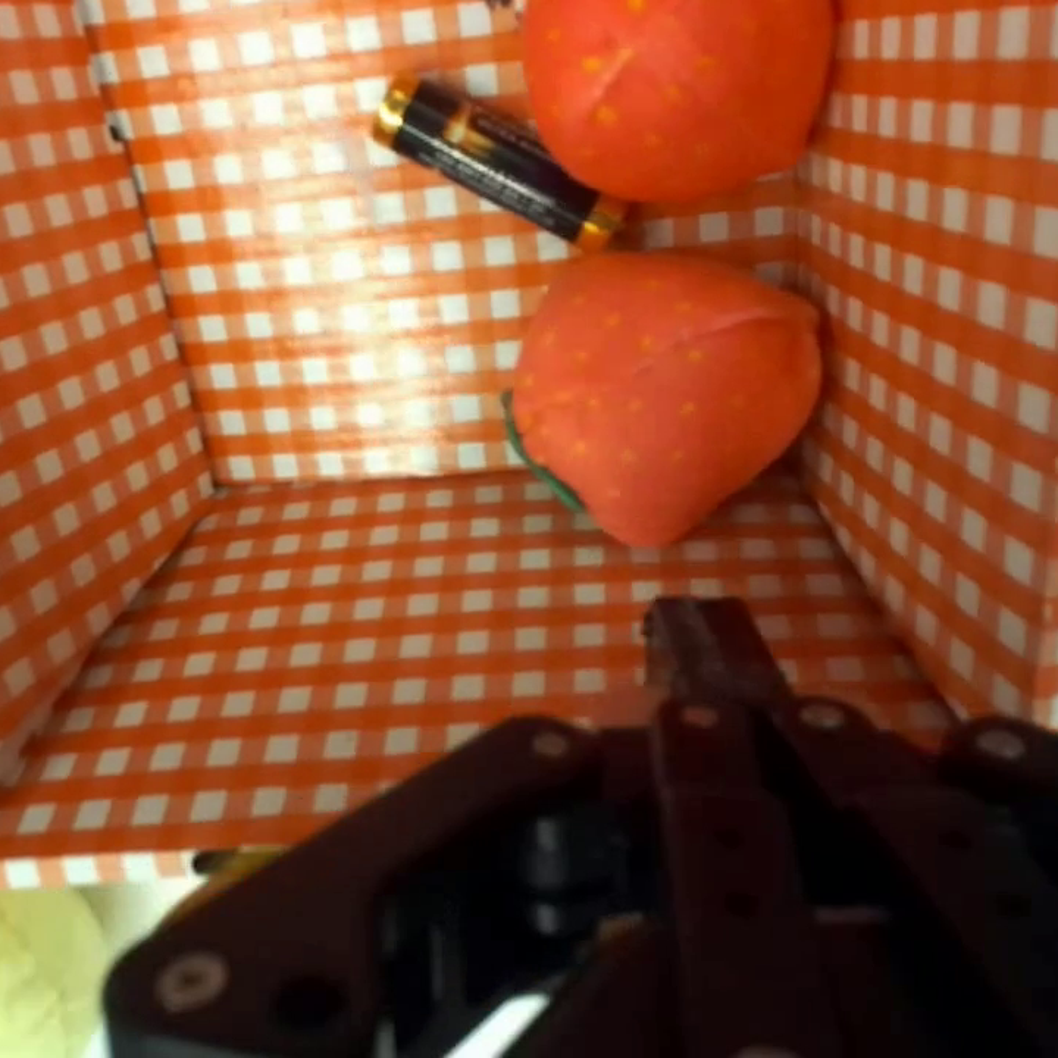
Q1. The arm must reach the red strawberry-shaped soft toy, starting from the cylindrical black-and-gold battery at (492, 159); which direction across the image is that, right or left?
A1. right

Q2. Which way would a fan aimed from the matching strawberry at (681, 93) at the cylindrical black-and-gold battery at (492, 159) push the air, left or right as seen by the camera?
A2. left

